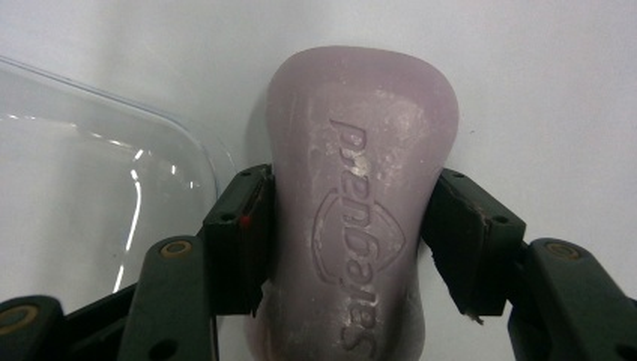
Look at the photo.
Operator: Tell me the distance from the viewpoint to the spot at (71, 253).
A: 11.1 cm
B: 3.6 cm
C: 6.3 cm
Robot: A
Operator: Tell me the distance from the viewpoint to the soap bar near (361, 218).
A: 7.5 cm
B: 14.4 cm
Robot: A
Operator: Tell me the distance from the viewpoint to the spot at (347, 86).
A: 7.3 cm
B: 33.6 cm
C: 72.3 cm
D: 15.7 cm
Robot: A
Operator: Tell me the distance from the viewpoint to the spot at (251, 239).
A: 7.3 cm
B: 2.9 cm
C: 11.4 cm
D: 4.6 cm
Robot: A
